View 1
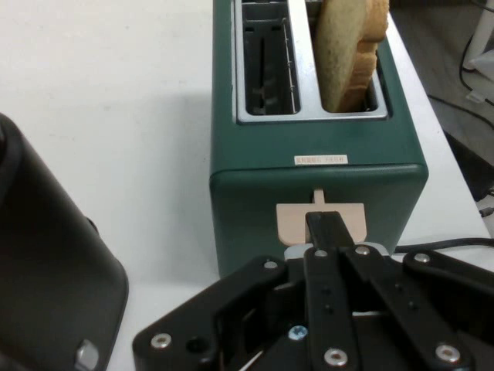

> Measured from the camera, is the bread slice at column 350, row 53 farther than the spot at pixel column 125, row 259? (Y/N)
N
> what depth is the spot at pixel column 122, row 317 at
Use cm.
38.7 cm
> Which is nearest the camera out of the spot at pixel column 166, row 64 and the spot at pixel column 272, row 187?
the spot at pixel column 272, row 187
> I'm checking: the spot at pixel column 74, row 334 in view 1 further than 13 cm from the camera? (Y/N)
Y
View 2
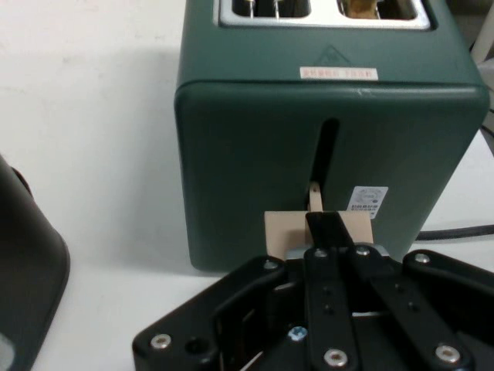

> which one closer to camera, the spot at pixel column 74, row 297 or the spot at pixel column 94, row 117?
the spot at pixel column 74, row 297
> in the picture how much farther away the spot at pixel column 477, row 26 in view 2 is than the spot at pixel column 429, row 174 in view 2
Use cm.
125.6 cm
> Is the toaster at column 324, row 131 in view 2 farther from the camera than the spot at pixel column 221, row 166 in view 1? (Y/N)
N
